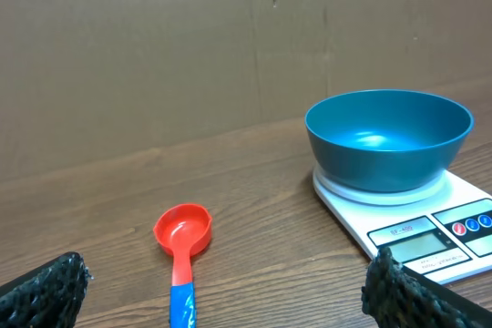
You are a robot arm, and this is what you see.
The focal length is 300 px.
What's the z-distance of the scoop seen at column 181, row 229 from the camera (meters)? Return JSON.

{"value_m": 0.353}

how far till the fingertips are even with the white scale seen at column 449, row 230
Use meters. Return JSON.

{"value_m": 0.155}

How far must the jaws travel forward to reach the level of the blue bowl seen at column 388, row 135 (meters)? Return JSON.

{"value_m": 0.305}

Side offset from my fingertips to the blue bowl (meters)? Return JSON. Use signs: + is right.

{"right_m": 0.213}

